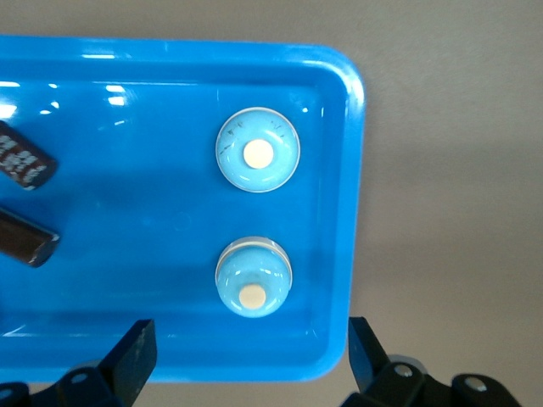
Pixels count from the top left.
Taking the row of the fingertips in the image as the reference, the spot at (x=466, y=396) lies below it.
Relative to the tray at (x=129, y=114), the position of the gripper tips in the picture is lower.
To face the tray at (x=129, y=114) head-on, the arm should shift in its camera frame up.
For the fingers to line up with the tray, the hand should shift 10.0 cm left.
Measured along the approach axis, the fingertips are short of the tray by 10.4 cm.
